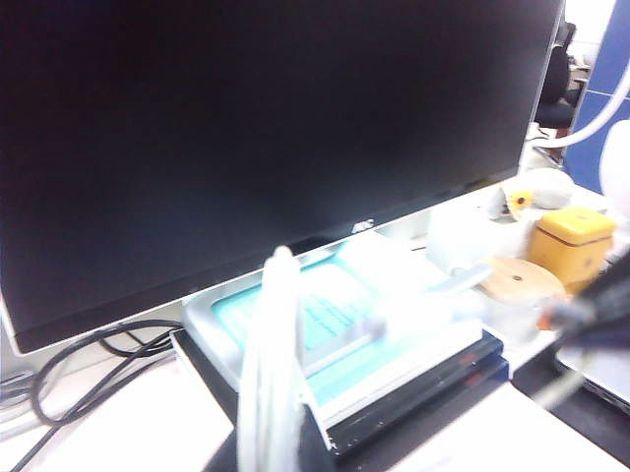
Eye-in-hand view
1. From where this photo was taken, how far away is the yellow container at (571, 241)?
About 0.543 m.
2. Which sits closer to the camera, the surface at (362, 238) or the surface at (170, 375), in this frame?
The surface at (170, 375).
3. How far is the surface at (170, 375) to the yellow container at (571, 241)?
About 0.488 m.
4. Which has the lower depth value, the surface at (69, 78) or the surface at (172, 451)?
The surface at (69, 78).
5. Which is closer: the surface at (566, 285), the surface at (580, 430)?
The surface at (580, 430).
